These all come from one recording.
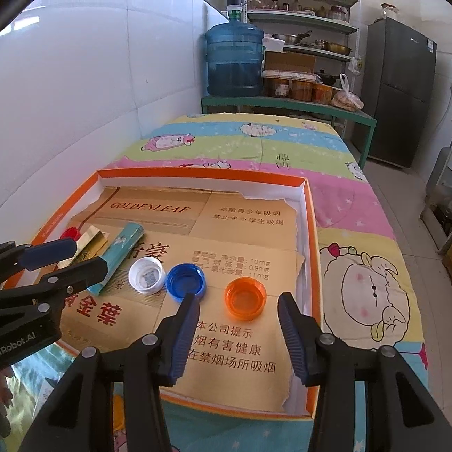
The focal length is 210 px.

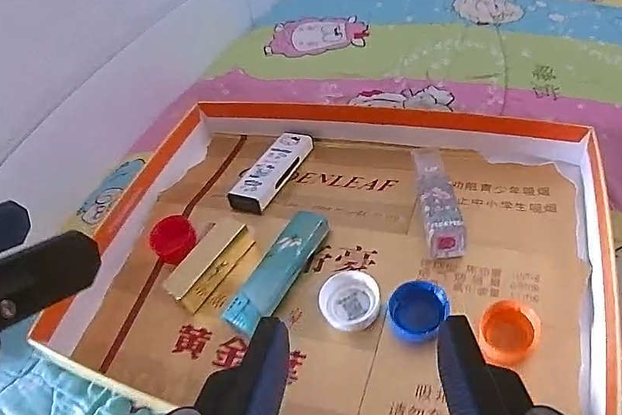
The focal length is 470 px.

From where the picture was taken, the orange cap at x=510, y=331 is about 22.1 cm away.
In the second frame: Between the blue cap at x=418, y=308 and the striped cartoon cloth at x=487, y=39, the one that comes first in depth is the blue cap.
